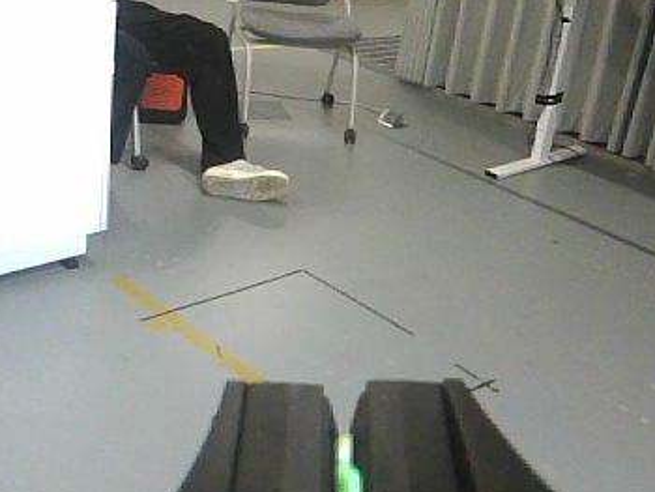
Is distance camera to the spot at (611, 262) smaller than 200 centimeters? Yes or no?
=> no
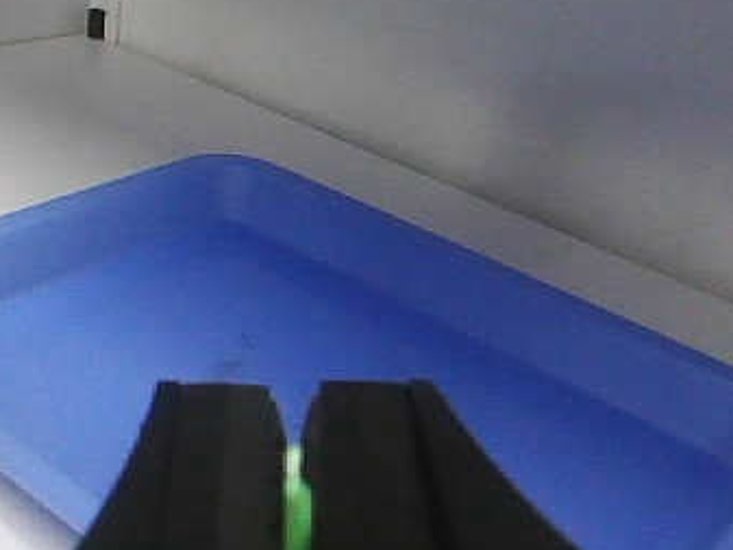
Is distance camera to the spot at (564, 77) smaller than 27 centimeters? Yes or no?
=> no
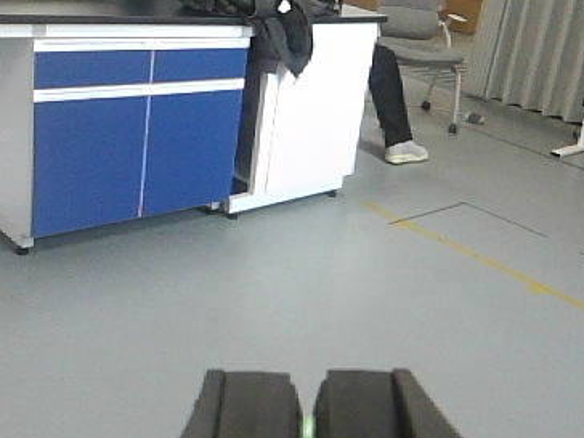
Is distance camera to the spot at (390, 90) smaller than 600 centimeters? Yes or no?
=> yes
